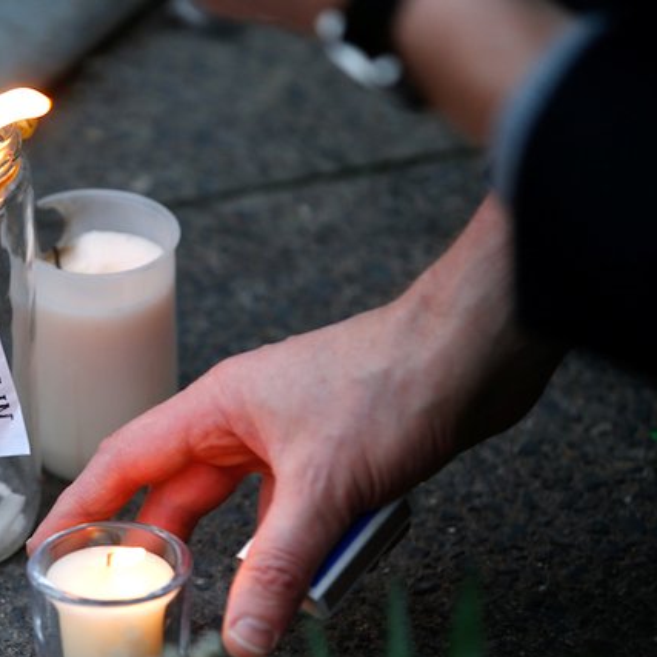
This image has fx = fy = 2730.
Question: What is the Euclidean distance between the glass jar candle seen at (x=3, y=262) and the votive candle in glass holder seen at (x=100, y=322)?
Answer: About 5.9 cm.

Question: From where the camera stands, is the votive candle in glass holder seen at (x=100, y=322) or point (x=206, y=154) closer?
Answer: The votive candle in glass holder seen at (x=100, y=322).

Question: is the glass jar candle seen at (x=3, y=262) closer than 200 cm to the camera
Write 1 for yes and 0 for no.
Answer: 1

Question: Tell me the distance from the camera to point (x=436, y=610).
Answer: About 108.7 cm.

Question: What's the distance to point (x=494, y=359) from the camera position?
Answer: About 97.8 cm.

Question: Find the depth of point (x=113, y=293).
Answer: About 111.5 cm.

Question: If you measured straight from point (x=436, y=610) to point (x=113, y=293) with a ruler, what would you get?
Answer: About 18.3 cm.

